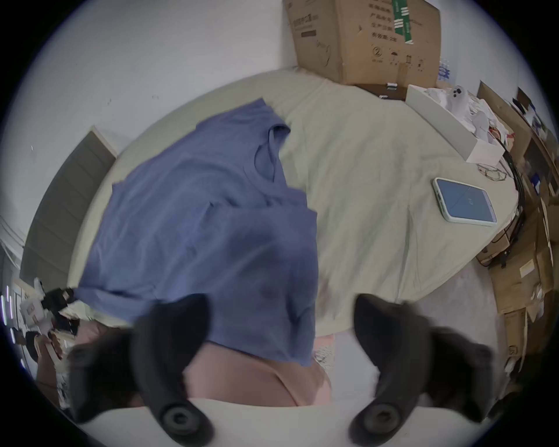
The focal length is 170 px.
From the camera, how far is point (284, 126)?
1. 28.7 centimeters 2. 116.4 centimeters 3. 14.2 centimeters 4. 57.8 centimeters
1
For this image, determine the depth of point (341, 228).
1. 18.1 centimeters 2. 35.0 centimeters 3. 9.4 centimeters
1
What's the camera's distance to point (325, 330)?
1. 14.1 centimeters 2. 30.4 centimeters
1
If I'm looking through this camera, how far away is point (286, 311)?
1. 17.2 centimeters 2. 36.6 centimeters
1
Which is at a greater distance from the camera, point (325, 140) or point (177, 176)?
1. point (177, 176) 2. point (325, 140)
1
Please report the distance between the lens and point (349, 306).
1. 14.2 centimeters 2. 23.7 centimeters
1
